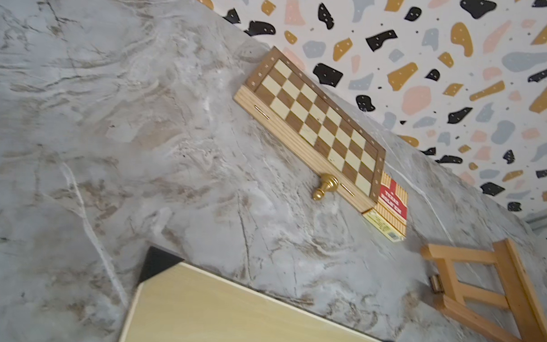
- easel in view: True
